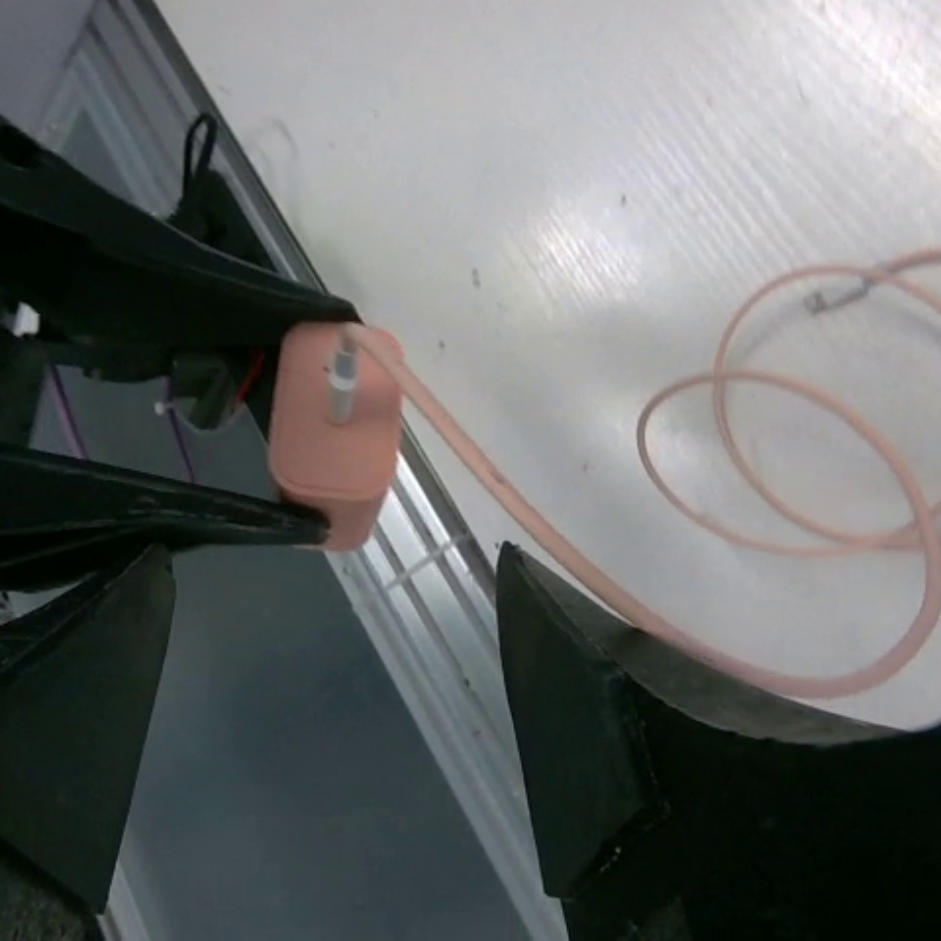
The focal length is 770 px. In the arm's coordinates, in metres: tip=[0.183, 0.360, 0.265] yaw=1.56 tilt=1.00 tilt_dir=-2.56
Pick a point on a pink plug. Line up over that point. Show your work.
Pink plug: at (336, 426)
Spot straight below the gripper: (725, 463)
Offset right in the image ≈ -0.012 m
Offset up in the image ≈ 0.025 m
Image right, in the arm's axes = (cos(yaw), sin(yaw)) = (cos(1.56), sin(1.56)) = (0.011, 1.000)
Image up, in the arm's axes = (-sin(yaw), cos(yaw)) = (-1.000, 0.011)
Move = offset right · image right + offset up · image up = -0.012 · (0.011, 1.000) + 0.025 · (-1.000, 0.011) = (-0.025, -0.012) m
Goal = tip + move = (0.183, 0.360) + (-0.025, -0.012) = (0.158, 0.348) m
Distance to move = √((-0.025)² + (-0.012)²) = 0.028 m
Already lined up (within 0.02 m)? 0.028 ≥ 0.02, so no
